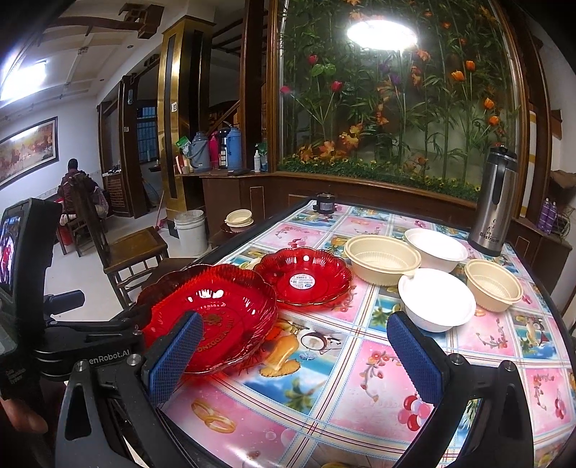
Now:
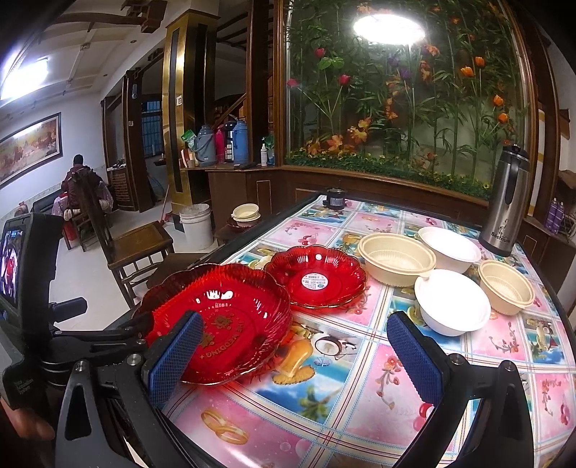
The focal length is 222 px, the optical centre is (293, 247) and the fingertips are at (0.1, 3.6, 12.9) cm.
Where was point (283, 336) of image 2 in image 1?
[268, 330]
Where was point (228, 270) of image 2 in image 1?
[219, 271]
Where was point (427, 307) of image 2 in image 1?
[411, 304]
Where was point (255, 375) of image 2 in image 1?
[243, 368]
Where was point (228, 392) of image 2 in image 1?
[217, 383]
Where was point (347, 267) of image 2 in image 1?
[333, 267]
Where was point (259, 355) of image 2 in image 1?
[246, 349]
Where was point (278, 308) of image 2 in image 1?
[265, 305]
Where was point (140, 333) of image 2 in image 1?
[137, 324]
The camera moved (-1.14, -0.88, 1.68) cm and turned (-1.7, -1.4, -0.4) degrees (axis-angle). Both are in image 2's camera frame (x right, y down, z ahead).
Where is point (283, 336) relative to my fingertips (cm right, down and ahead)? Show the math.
Same point in image 1: (268, 330)
Lens distortion: small
Without the rotation = (268, 330) rotated by (1.7, 1.4, 0.4) degrees = (273, 322)
Disparity in y = 322 - 336 = -14 px
Pixels from centre = 322 - 247 = 75 px
Depth = (focal length × move down - pixels from centre × move ahead) / disparity = (222 × (-0.88) - 75 × 1.68) / (-14) = (-195.36 - 126) / (-14) = -321.36 / (-14) = 23.0 cm
Right of the camera ≈ -1.1 cm
Down from the camera ≈ 9.7 cm
From the fingertips = (right, down, depth) - fingertips = (-1.1, 9.7, 23.0) - (0.1, 3.6, 12.9) = (-1.2, 6.1, 10.1) cm
Between the fingers? no
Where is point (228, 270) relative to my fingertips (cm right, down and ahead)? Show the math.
Same point in image 1: (219, 271)
Lens distortion: small
Without the rotation = (219, 271) rotated by (1.7, 1.4, 0.4) degrees = (225, 264)
Disparity in y = 264 - 270 = -6 px, too small to triangulate
Estimated depth ≈ 35.5 cm
Right of the camera ≈ -10.9 cm
Down from the camera ≈ 3.9 cm
From the fingertips = (right, down, depth) - fingertips = (-10.9, 3.9, 35.5) - (0.1, 3.6, 12.9) = (-11.0, 0.3, 22.6) cm
Between the fingers? no
